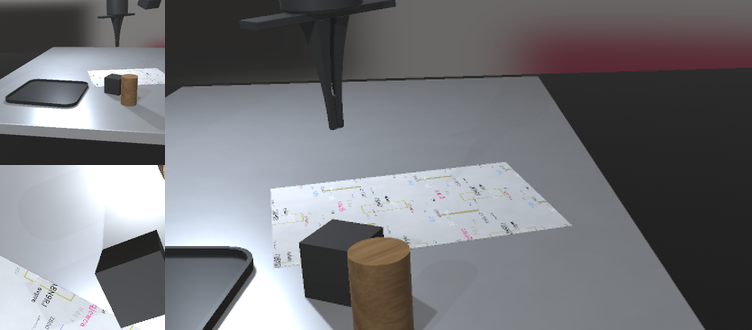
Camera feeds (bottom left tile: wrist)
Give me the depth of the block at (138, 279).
Maybe 222mm.

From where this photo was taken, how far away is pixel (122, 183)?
250mm or so.

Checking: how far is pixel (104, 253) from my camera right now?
Close to 259mm.

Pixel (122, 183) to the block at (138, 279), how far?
I get 81mm.

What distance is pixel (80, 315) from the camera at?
Around 300mm.

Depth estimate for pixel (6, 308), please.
That's 312mm.

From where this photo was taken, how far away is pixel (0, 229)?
283mm.

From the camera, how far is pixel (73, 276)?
Depth: 287mm.

